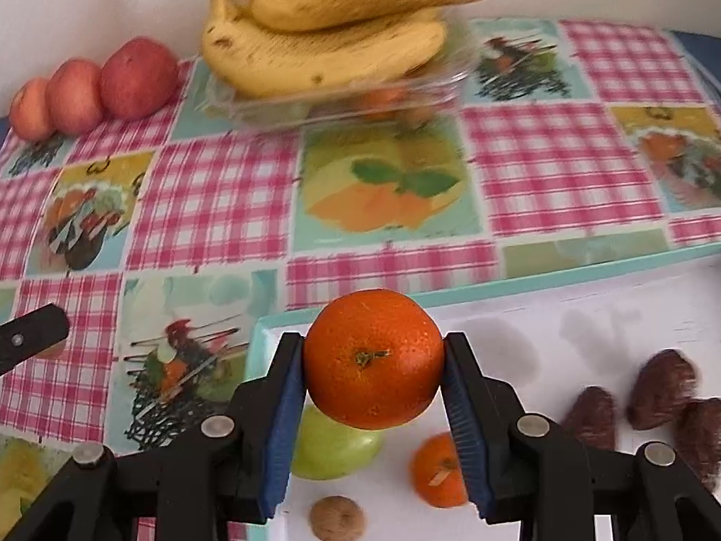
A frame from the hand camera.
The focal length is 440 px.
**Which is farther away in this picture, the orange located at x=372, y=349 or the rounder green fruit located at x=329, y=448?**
The rounder green fruit, by depth.

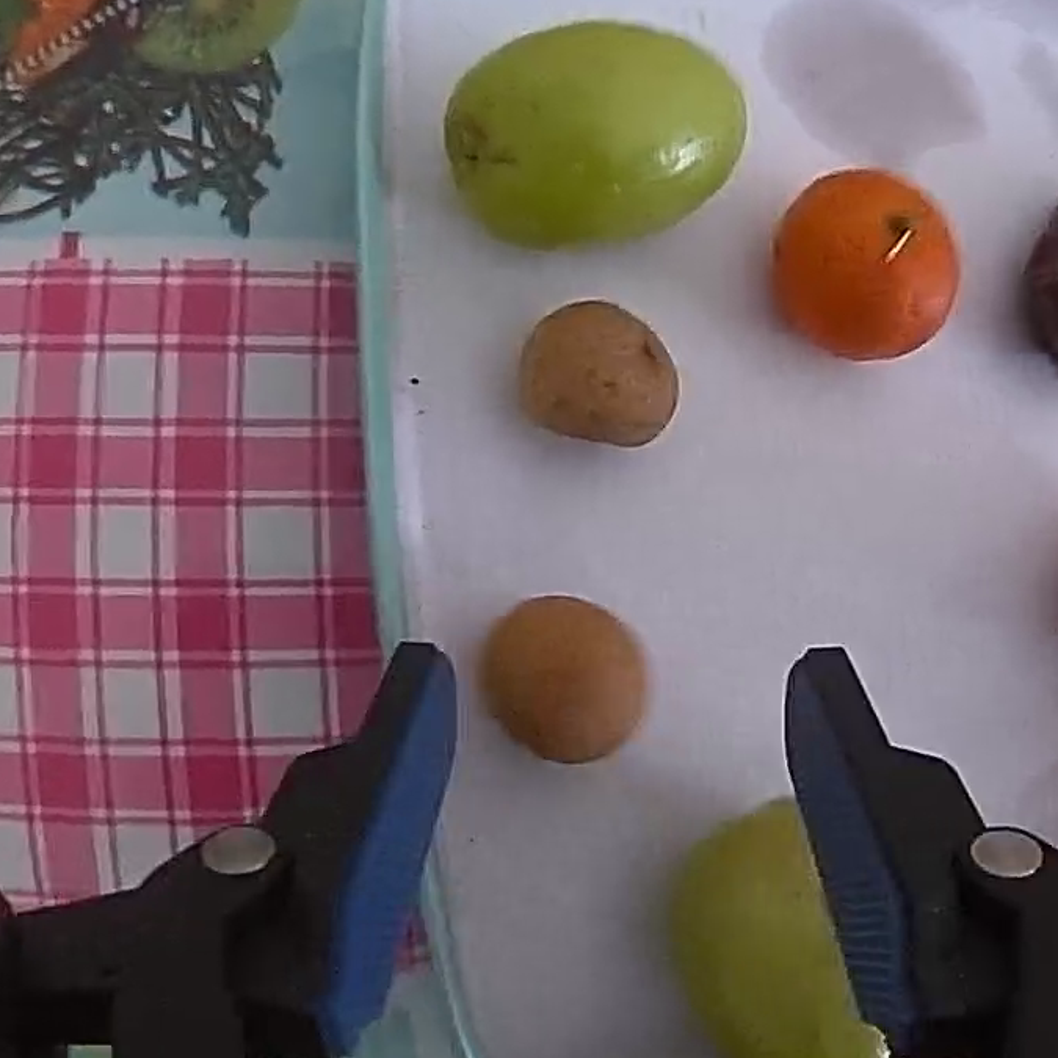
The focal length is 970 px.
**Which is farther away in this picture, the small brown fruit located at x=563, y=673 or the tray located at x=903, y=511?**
The tray, by depth.

